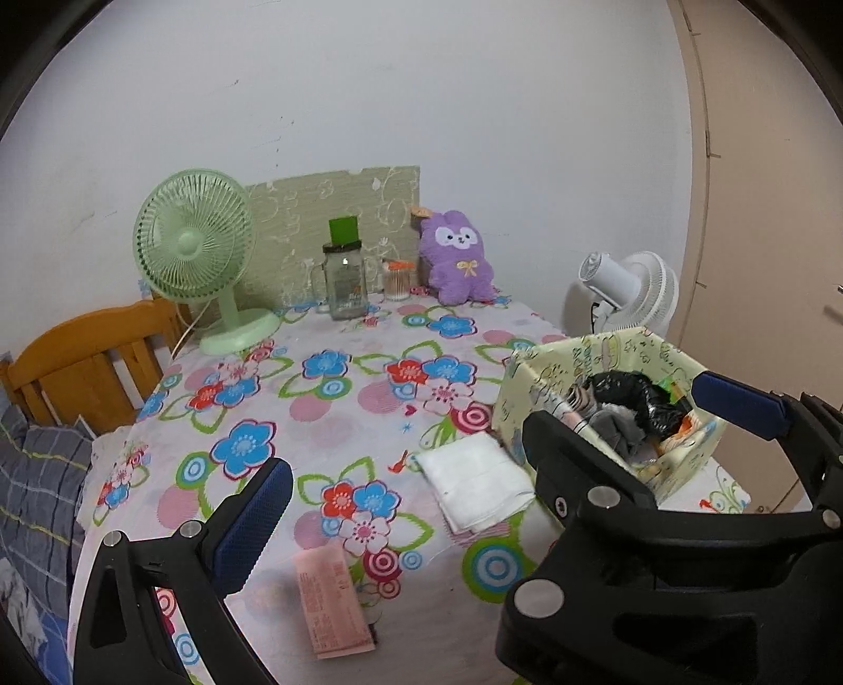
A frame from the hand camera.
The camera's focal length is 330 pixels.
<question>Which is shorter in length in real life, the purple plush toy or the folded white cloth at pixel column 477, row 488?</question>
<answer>The folded white cloth.</answer>
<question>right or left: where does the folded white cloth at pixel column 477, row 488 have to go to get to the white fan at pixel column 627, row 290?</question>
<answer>Right.</answer>
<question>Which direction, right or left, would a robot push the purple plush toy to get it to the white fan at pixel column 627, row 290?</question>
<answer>Right.</answer>
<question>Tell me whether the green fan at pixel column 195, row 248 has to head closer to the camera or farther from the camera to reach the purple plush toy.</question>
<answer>Farther.</answer>
